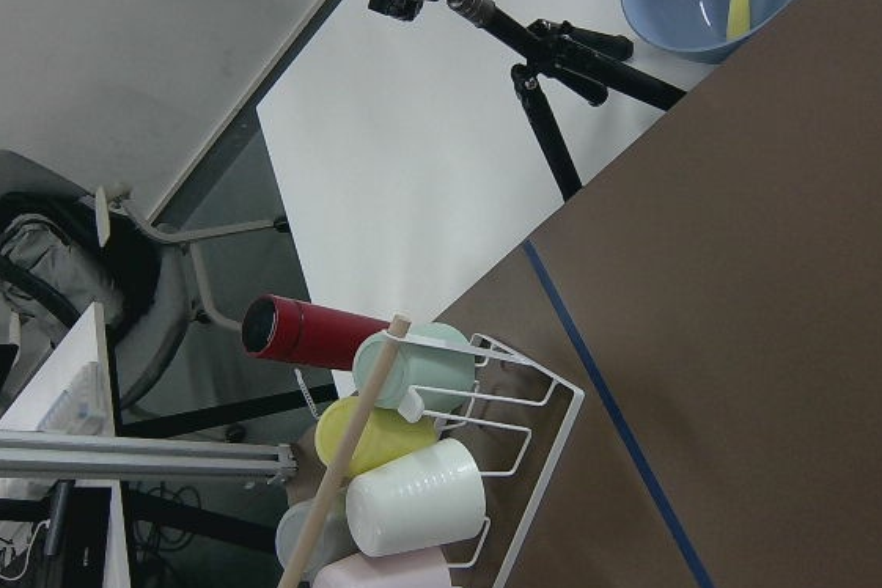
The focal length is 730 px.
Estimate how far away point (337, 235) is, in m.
1.046
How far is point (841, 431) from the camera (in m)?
0.482
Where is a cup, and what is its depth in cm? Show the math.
Pixel: (422, 500)
Opposite edges: (346, 513), (481, 483)
Apparent span = sqrt((481 - 346)^2 + (513 - 483)^2) = 138 px
True span ≈ 9.9 cm
Depth = focal length * true span / apparent span = 730 * 9.9 / 138 = 52.4 cm
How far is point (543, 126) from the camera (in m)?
0.673
